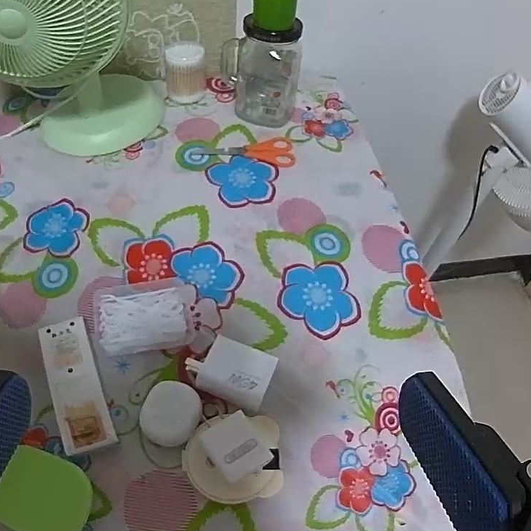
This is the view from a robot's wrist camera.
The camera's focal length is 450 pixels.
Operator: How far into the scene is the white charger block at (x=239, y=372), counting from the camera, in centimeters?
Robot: roughly 35.0 cm
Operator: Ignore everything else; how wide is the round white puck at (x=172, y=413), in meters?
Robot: roughly 0.048 m
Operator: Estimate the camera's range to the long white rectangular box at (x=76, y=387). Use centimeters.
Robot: roughly 34.7 cm
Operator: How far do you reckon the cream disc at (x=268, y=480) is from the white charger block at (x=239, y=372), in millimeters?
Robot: roughly 91 mm
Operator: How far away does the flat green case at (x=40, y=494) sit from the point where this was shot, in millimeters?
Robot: roughly 296 mm
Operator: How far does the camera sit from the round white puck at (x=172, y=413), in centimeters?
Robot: roughly 34.0 cm
